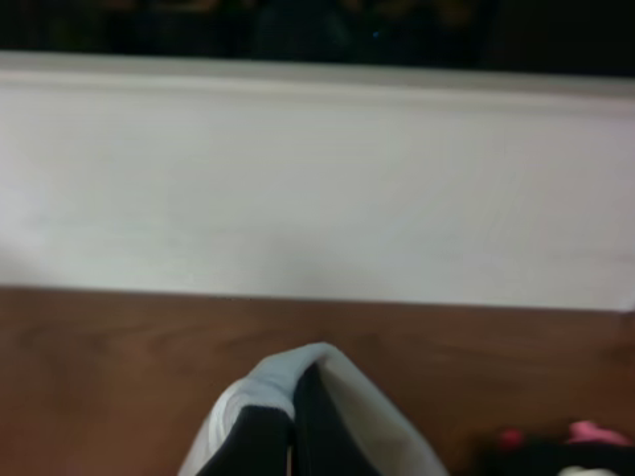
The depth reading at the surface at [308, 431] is 6.4 cm.
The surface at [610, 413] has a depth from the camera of 63.0 cm.
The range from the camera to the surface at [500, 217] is 63.7 cm.
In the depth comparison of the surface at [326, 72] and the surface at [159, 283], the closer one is the surface at [326, 72].
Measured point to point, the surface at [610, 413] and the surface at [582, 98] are 43.7 cm apart.
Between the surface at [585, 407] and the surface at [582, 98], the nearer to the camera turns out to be the surface at [582, 98].
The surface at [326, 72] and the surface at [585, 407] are 58.7 cm apart.
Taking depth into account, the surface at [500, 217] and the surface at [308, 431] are 63.4 cm apart.
